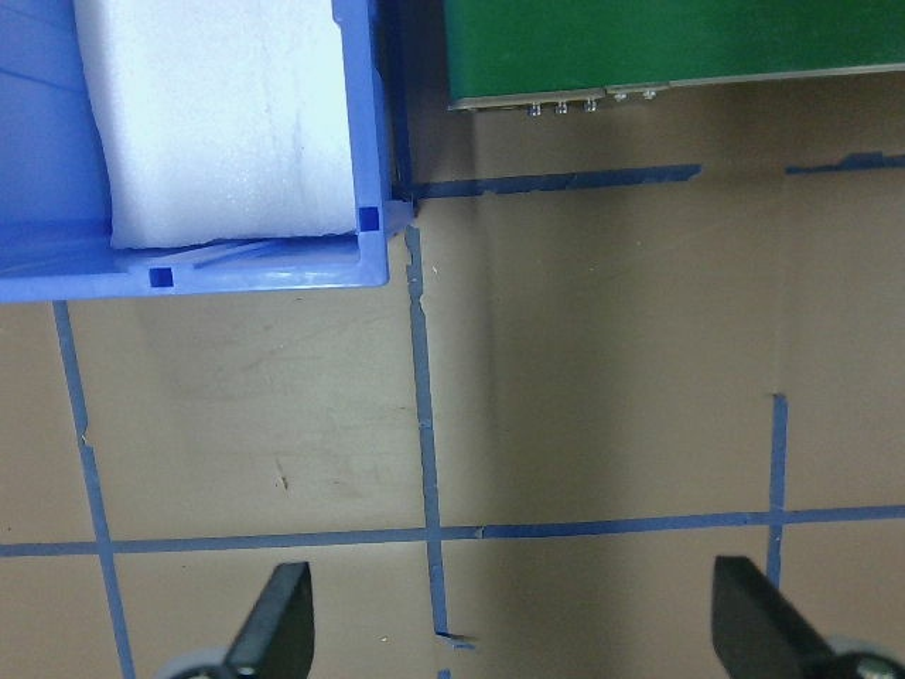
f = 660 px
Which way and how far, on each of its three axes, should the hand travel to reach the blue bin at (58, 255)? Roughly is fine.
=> 23 cm left, 8 cm up, 20 cm forward
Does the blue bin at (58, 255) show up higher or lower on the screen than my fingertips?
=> higher
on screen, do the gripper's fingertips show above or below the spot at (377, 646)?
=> above
